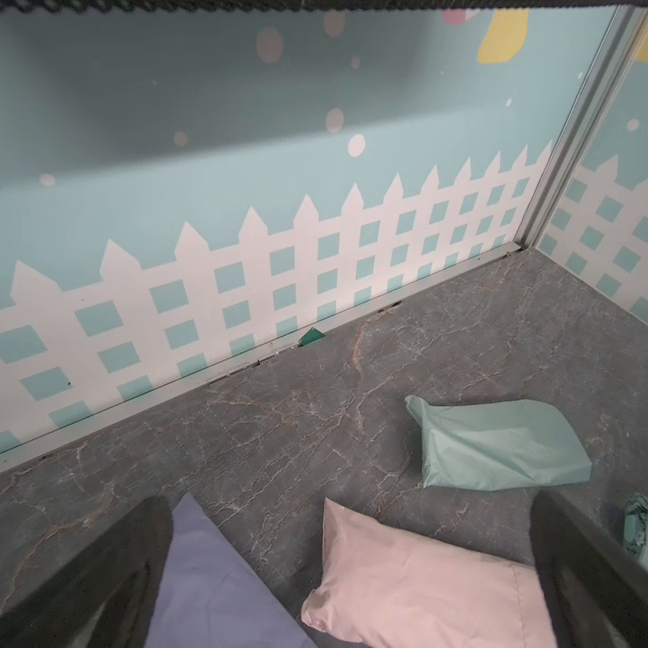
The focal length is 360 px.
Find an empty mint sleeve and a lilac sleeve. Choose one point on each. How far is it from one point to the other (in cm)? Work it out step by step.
Empty mint sleeve: at (498, 443), depth ≈ 35.0 cm
Lilac sleeve: at (204, 578), depth ≈ 25.3 cm
Offset in the image plane ≈ 25.1 cm
Depth offset = 35.0 − 25.3 = 9.7 cm
Straight-line distance = √(offset in the image plane² + depth offset²) = √(25.1² + 9.7²) = 26.9 cm
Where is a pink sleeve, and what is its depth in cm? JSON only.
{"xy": [413, 584], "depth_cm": 25.6}
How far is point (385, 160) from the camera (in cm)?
40.6
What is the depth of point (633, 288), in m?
0.574
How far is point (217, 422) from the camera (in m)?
0.363
